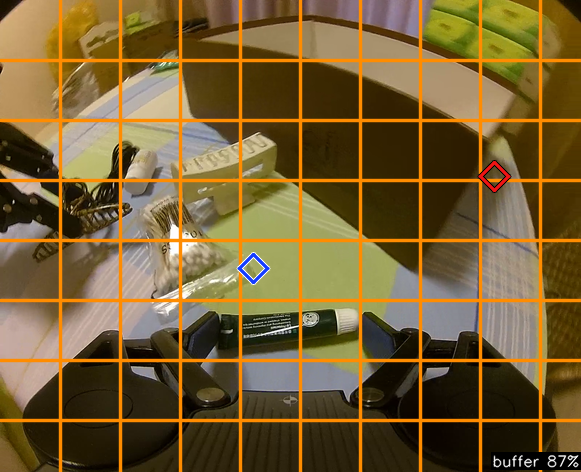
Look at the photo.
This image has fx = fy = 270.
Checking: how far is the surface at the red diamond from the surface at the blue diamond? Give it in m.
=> 0.31
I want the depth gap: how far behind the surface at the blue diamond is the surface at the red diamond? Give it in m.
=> 0.07
